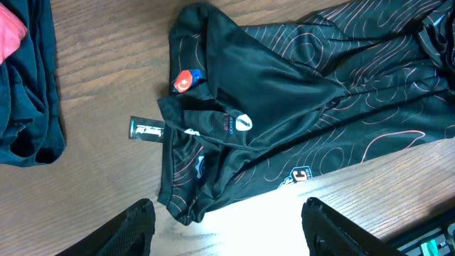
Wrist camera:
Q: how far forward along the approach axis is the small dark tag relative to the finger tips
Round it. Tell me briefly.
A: 0.21m along the approach axis.
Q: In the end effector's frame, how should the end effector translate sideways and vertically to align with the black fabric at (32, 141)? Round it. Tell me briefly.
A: You'd move 0.24m to the left and 0.06m down.
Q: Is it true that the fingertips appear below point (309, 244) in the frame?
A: No.
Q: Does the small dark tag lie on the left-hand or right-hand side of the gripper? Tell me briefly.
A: Left, no doubt.
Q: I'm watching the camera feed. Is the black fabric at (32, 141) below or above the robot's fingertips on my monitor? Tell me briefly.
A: The black fabric at (32, 141) appears above the robot's fingertips in the picture.
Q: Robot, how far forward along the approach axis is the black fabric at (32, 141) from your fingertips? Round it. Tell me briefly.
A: The black fabric at (32, 141) is 0.17m ahead.
